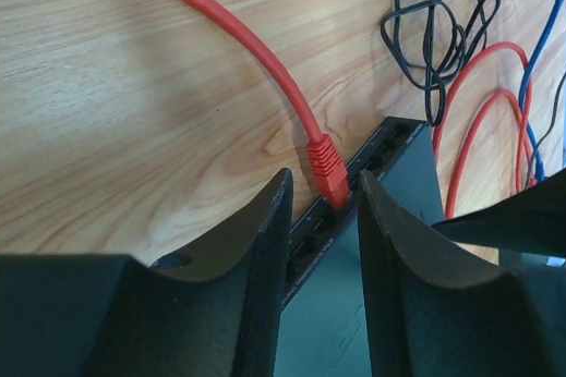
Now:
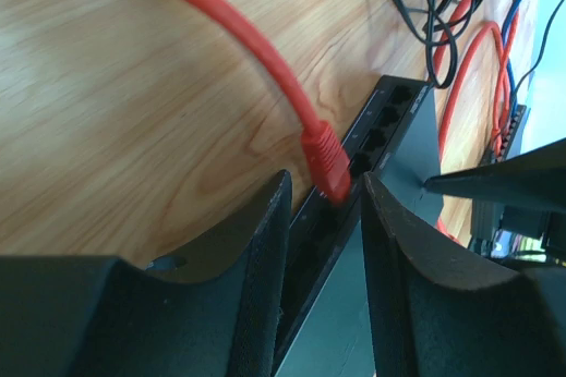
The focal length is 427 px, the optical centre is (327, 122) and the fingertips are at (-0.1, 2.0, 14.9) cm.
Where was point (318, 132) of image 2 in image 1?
[320, 141]
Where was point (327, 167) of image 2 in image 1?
[327, 171]
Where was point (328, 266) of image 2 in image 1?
[324, 252]
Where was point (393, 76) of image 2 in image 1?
[395, 117]
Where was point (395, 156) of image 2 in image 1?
[390, 175]
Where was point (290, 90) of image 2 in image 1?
[296, 102]
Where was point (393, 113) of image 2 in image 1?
[391, 144]
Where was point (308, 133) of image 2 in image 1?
[312, 141]
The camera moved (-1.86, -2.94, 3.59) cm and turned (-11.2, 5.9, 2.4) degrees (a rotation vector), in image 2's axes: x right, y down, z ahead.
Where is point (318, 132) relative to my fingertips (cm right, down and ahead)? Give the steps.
Match in image 1: (320, 141)
Lens distortion: small
Without the rotation = (320, 141) rotated by (11.2, -5.9, -2.4) degrees = (274, 58)
Parallax in y = 58 - 132 = -74 px
Pixels from centre = 58 - 122 = -64 px
Depth = (focal length * move down - pixels from centre * move ahead) / parallax = (427 * (-2.94) - (-64) * 3.59) / (-74) = (-1255.38 - (-229.76)) / (-74) = -1025.62 / (-74) = 13.9 cm
Right of the camera = (x - centre x) * depth / focal length = (318 - 327) * 13.9 / 427 = -0.3 cm
Down from the camera = (y - centre y) * depth / focal length = (132 - 122) * 13.9 / 427 = 0.3 cm
Offset = (right, down, depth) - fingertips = (-0.3, 0.3, 13.9) - (-0.1, 2.0, 14.9) = (-0.2, -1.7, -1.0) cm
Is that point where the fingertips would close? no
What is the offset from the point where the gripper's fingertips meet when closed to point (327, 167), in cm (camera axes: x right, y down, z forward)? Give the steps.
Match in image 1: (327, 171)
Lens distortion: small
Without the rotation = (327, 171) rotated by (11.2, -5.9, -2.4) degrees = (283, 88)
Parallax in y = 88 - 167 = -79 px
Pixels from centre = 88 - 122 = -34 px
Depth = (focal length * move down - pixels from centre * move ahead) / parallax = (427 * (-2.94) - (-34) * 3.59) / (-79) = (-1255.38 - (-122.06)) / (-79) = -1133.32 / (-79) = 14.3 cm
Right of the camera = (x - centre x) * depth / focal length = (327 - 327) * 14.3 / 427 = 0.0 cm
Down from the camera = (y - centre y) * depth / focal length = (167 - 122) * 14.3 / 427 = 1.5 cm
Offset = (right, down, depth) - fingertips = (0.0, 1.5, 14.3) - (-0.1, 2.0, 14.9) = (0.1, -0.5, -0.6) cm
Is that point where the fingertips would close? yes
